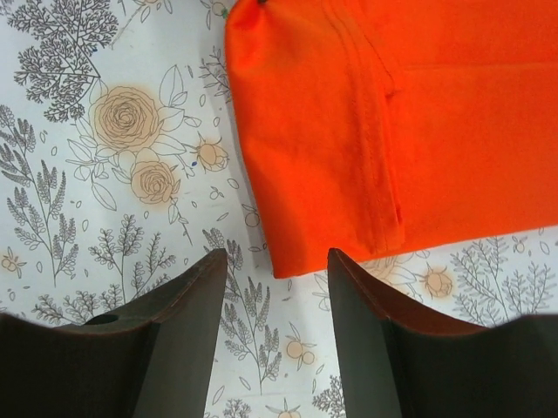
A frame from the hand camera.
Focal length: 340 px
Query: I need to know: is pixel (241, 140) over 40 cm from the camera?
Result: Nope
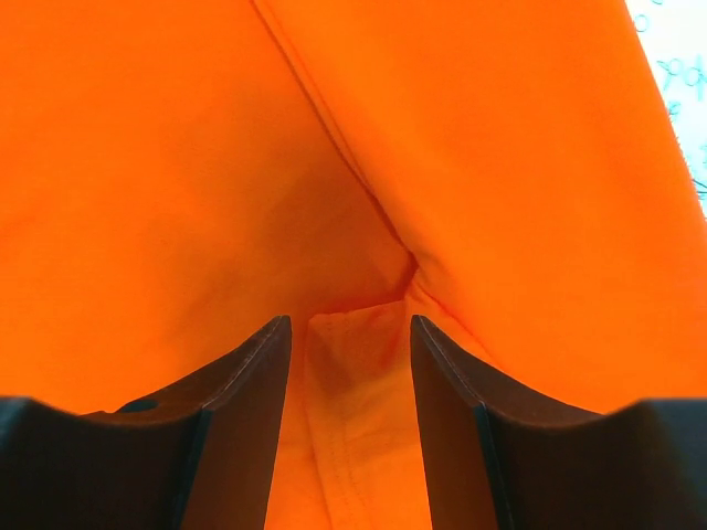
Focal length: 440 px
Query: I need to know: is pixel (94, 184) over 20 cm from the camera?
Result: Nope
